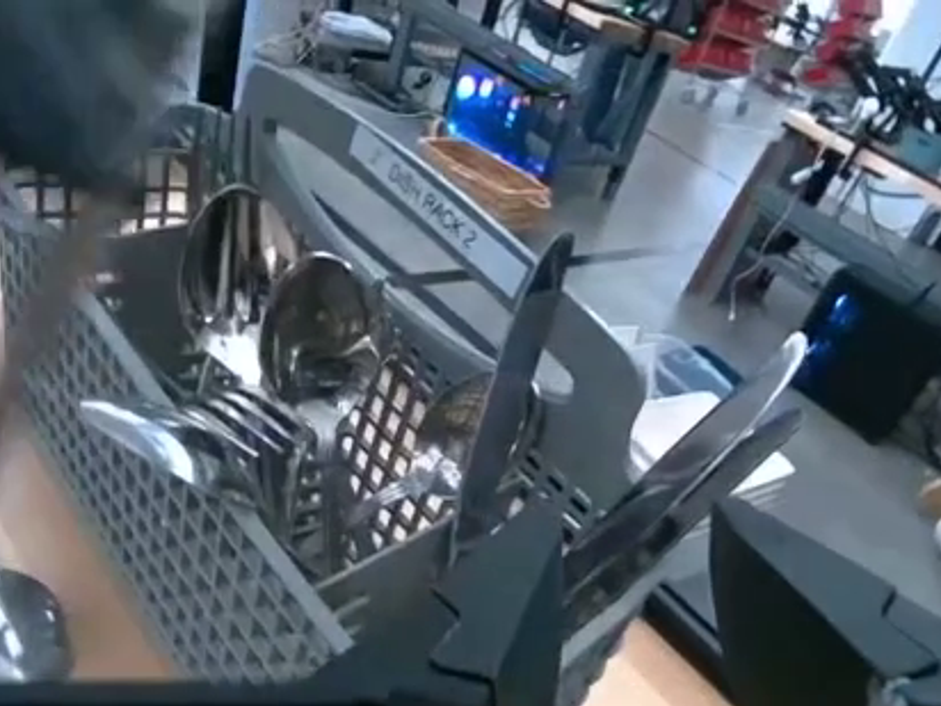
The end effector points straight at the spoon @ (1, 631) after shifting 9 in to the left and 5 in down.
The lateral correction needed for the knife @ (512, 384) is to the left.
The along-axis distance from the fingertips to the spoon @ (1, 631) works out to 5 in.
